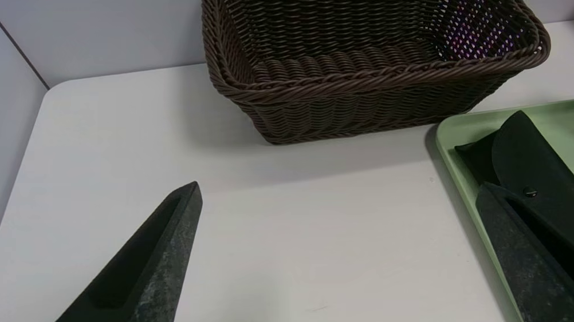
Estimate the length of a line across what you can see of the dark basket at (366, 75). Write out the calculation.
Actual span ≈ 26.7 cm
Edge pixels: (208, 72), (520, 72)
Apparent span = 520 - 208 = 312 px
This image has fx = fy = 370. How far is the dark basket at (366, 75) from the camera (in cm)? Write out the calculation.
Distance from the camera = focal length × actual span / apparent span = 370 × 26.7 / 312 = 31.7 cm
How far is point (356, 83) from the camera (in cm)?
29.0
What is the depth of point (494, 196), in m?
0.109
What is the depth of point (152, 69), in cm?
46.7
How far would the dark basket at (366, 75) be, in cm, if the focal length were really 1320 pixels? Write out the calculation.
Distance from the camera = focal length × actual span / apparent span = 1320 × 26.7 / 312 = 113.0 cm
